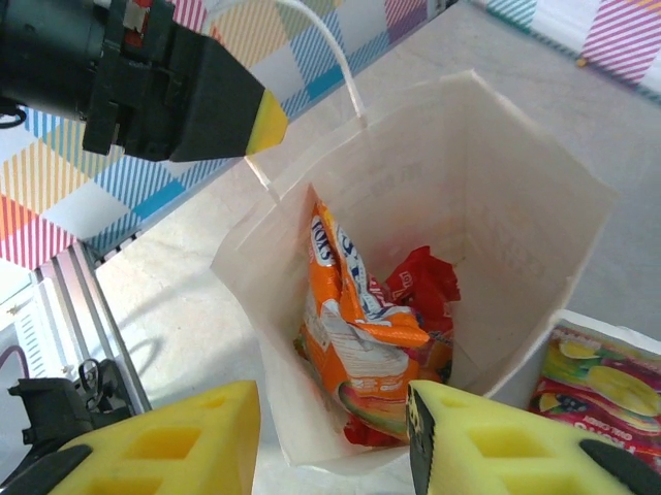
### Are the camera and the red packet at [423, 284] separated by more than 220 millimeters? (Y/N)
Y

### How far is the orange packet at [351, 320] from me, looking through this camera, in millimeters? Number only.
221

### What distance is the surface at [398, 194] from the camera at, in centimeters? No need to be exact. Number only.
32

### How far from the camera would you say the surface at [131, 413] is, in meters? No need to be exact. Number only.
0.48

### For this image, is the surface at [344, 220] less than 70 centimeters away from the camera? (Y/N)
Y

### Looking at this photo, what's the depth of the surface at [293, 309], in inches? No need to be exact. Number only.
13

